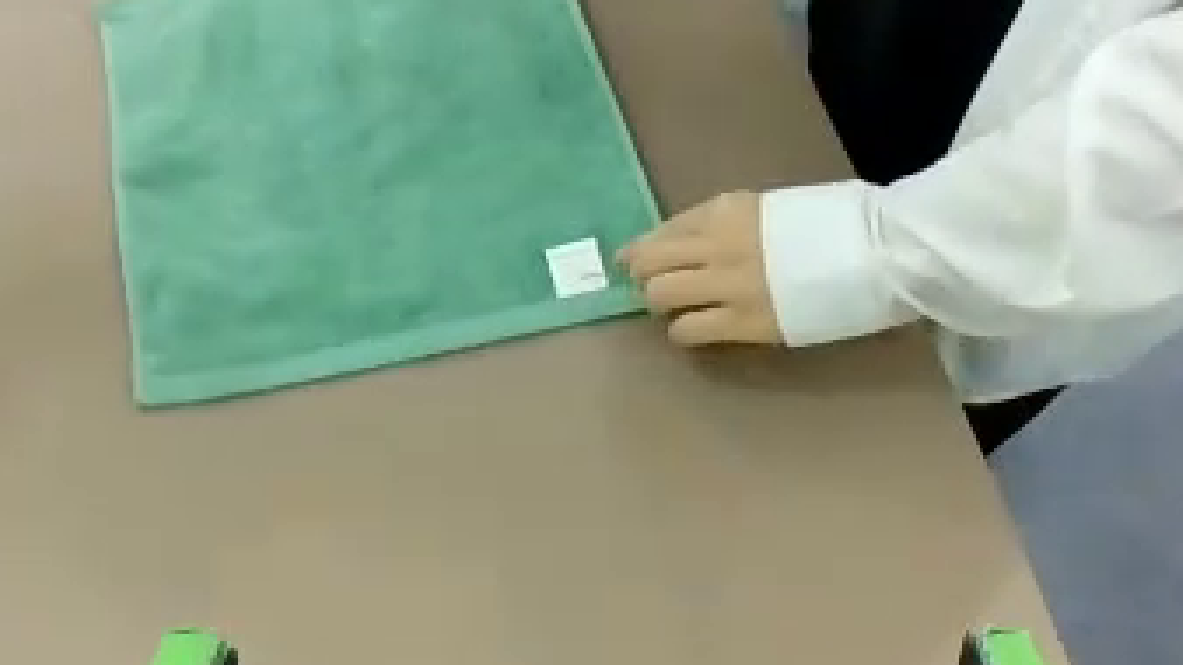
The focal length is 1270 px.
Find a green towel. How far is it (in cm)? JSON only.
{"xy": [379, 166], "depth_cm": 80.3}
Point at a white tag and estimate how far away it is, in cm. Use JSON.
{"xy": [579, 271], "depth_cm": 76.8}
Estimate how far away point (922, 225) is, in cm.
61.8
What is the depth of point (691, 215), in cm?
69.9
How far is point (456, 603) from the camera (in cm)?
67.0
